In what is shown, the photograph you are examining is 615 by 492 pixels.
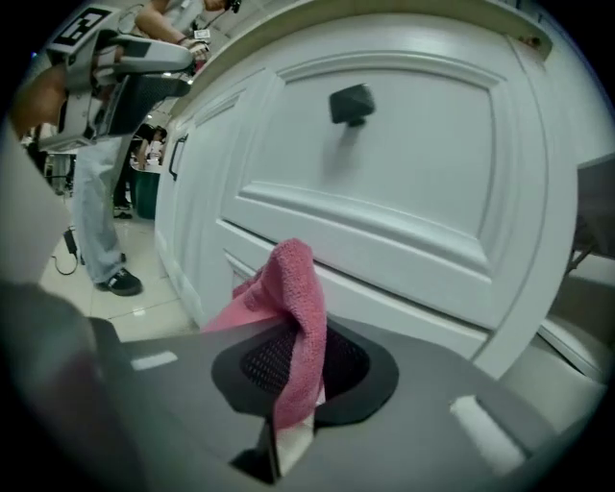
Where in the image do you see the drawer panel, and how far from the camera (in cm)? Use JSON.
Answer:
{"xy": [385, 174], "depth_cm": 8.5}

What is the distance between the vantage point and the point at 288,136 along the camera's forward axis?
4.57 inches

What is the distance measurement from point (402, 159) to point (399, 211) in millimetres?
35

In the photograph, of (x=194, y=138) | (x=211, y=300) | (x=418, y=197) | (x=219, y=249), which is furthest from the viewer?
(x=194, y=138)

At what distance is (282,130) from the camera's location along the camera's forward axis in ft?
0.389

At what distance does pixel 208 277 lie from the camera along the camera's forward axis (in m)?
0.198

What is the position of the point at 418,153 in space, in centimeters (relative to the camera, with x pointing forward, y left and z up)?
(7.2, -7.1, 5.8)

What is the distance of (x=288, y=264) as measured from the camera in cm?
9.6

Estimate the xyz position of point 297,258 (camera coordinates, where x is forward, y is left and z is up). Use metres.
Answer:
(0.098, 0.008, -0.010)

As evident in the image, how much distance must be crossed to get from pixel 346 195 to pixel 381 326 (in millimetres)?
95

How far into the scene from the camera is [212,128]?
190mm

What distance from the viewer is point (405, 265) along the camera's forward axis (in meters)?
0.078

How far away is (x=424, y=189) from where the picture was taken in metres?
0.074

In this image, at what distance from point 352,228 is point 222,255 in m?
0.158

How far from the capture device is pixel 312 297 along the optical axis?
0.299 ft

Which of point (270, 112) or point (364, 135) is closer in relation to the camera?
point (364, 135)

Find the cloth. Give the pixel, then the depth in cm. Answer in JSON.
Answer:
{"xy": [307, 319], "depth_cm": 8.5}

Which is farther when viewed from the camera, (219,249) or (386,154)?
(219,249)

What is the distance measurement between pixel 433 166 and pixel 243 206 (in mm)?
165
